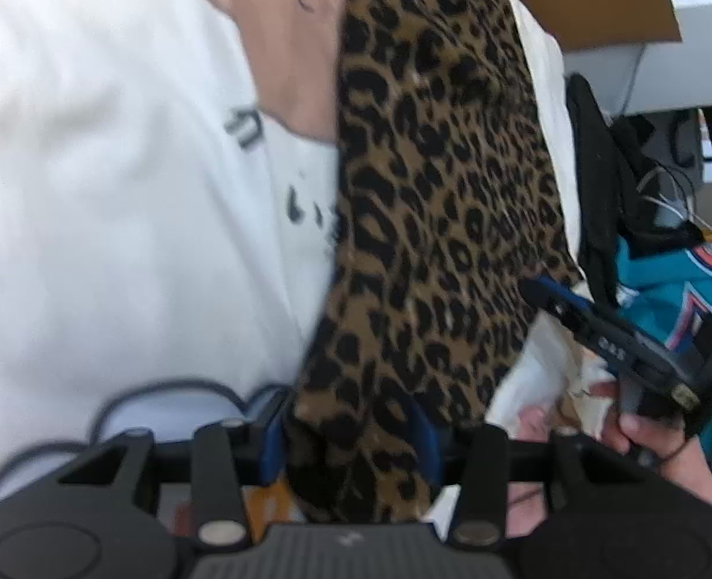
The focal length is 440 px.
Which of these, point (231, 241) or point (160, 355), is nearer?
point (160, 355)

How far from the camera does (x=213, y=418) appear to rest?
0.13 m

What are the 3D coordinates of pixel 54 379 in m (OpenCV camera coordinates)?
(-0.077, 0.022, 0.092)

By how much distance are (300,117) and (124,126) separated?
0.257 ft

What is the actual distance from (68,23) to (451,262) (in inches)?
8.42

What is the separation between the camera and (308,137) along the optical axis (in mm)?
173

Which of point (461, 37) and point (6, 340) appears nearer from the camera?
point (6, 340)

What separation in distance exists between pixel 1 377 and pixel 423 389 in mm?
176

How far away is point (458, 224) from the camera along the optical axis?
249 millimetres

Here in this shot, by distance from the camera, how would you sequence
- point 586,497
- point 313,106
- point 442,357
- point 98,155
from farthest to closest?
point 442,357
point 313,106
point 98,155
point 586,497

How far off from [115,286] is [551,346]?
14.29 inches

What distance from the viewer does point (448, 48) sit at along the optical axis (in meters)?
0.21

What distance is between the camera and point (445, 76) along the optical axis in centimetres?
23.0

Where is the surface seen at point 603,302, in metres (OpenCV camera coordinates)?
(0.351, 0.016, 0.556)

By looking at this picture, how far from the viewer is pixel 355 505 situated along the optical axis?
6.64 inches

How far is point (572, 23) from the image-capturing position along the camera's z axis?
44.7cm

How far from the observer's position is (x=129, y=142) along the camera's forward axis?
0.366 ft

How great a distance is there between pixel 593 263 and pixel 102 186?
54.5 centimetres

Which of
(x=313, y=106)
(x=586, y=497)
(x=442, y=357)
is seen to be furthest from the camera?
(x=442, y=357)

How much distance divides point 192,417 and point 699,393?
32.1cm

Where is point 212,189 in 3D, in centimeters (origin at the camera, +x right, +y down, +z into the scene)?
(-4.5, -3.2, 13.2)

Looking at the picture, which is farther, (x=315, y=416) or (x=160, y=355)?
(x=315, y=416)

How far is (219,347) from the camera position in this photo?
133mm
